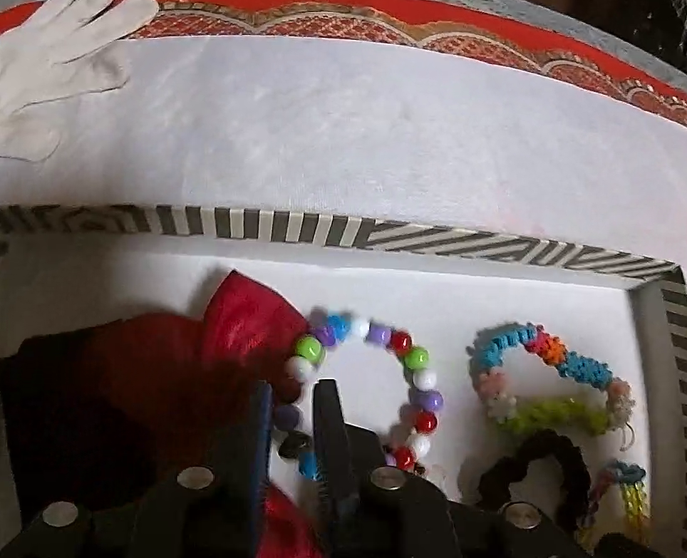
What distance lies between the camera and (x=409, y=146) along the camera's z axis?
0.223 meters

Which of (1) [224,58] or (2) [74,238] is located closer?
(2) [74,238]

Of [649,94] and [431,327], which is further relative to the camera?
[649,94]

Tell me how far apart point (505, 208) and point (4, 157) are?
26.8 centimetres

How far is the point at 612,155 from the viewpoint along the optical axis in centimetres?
26.9

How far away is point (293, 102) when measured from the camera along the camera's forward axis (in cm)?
21.9

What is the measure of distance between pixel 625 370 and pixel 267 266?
19.3 centimetres

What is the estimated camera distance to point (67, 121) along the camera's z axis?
187 millimetres

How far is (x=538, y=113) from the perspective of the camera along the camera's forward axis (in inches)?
10.34

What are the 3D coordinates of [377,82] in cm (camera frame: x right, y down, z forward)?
(2.2, -11.5, 23.8)

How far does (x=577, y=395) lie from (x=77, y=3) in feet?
1.227

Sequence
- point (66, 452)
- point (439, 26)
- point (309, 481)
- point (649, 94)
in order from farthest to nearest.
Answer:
1. point (649, 94)
2. point (439, 26)
3. point (309, 481)
4. point (66, 452)

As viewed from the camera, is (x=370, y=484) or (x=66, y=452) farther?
(x=66, y=452)

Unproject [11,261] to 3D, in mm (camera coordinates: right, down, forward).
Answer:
(-135, -7, 142)

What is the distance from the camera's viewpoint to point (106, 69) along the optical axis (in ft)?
0.641

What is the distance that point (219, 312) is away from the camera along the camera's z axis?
5.71 inches

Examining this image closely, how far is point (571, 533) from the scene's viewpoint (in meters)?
0.153

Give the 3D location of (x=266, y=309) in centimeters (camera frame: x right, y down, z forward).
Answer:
(-2.7, 1.1, 15.3)

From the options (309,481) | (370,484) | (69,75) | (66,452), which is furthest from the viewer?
(69,75)

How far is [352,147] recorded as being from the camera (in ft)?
0.704

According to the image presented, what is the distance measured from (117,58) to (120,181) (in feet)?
0.258

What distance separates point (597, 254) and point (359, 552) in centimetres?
16.8

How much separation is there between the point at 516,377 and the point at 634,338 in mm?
92
